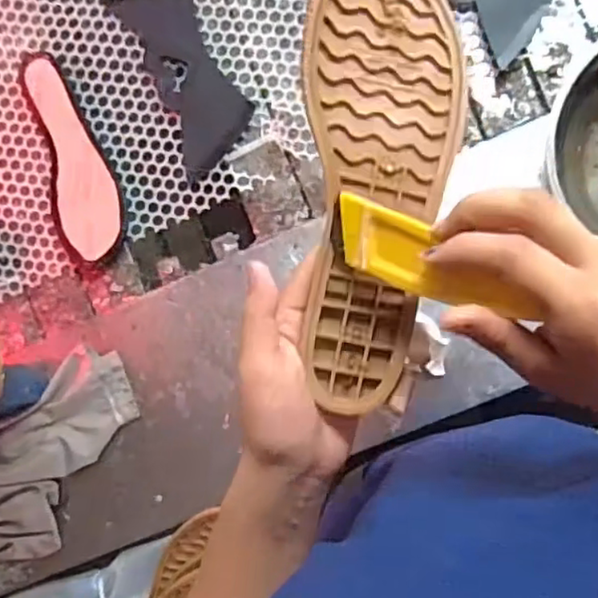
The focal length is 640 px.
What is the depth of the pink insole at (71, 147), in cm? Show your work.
Endpoints: (44, 53), (99, 266)
Physical size: about 23.9 cm
Size in pixels = sqrt((99 - 44)^2 + (266 - 53)^2) = 220 px
Distance from the camera = focal length * physical size / size in pixels = 640 * 23.9 / 220 = 69.5 cm
